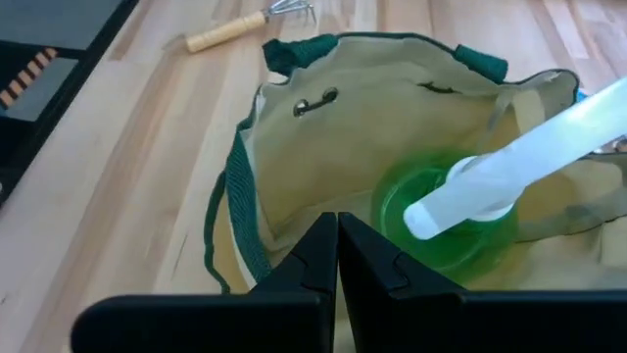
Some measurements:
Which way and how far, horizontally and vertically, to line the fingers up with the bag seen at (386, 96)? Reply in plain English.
To aim the arm at the bag seen at (386, 96), jog it 32 millimeters to the right and 33 millimeters up.
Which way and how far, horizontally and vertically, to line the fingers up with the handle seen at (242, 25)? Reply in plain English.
To aim the arm at the handle seen at (242, 25), jog it 90 millimeters to the left and 88 millimeters up.
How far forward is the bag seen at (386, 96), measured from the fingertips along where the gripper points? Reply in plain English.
For the fingertips to be even with the bag seen at (386, 96), the arm must advance 93 millimeters.
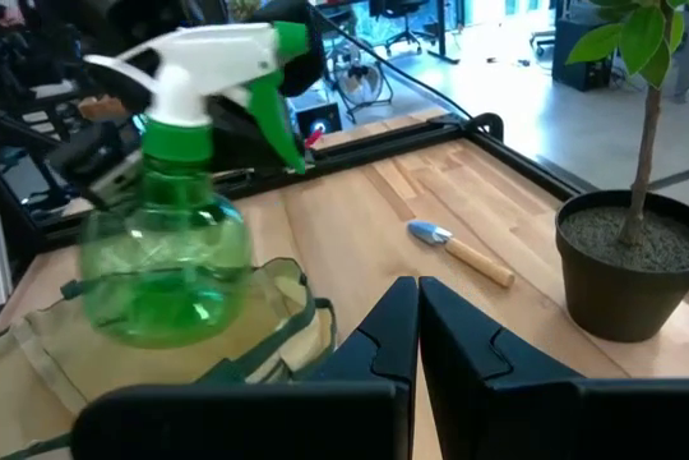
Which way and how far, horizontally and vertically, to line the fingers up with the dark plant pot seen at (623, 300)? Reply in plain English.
To aim the arm at the dark plant pot seen at (623, 300), jog it 177 millimeters to the right and 112 millimeters down.
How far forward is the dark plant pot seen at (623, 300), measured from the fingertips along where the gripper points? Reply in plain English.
For the fingertips to be even with the dark plant pot seen at (623, 300), the arm must advance 189 millimeters.
